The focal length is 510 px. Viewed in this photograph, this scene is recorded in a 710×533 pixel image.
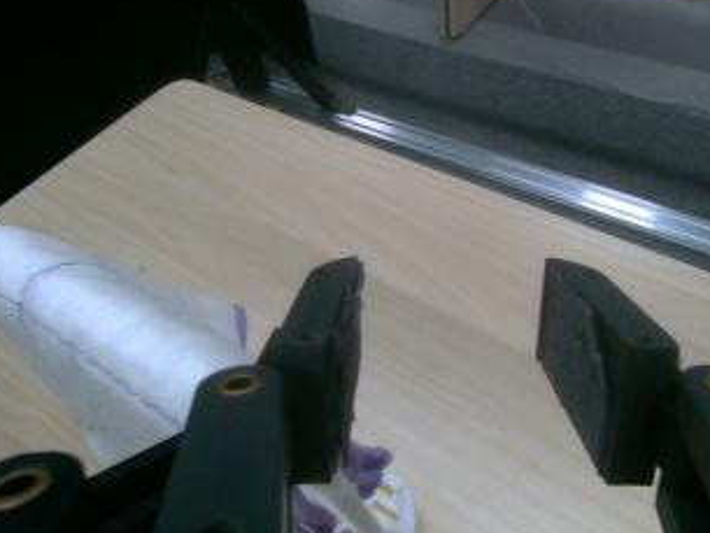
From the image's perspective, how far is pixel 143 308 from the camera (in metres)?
0.15

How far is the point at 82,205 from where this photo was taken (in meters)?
0.49

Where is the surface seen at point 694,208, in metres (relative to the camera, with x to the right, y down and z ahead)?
(0.783, -0.134, 1.090)

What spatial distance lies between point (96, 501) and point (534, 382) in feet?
0.96

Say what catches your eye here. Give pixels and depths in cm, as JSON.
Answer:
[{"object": "cloth", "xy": [87, 322], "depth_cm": 14.9}]

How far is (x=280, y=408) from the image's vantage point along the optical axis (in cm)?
6.5

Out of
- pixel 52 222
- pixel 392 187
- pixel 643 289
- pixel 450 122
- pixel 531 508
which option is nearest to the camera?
pixel 531 508

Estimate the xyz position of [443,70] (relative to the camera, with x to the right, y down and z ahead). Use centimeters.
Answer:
(27.5, -60.4, 153.5)

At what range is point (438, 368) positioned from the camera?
0.33 meters

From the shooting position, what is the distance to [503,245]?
37.7cm

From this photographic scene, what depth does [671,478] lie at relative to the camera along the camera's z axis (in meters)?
0.07

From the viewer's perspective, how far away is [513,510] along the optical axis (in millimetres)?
274

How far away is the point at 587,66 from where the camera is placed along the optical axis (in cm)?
143.3

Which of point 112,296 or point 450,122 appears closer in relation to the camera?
point 112,296

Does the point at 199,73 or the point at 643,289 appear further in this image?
the point at 199,73

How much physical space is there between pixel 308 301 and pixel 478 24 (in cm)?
181.4

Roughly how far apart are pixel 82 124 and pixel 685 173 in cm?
146.5

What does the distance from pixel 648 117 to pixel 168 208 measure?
1.29m
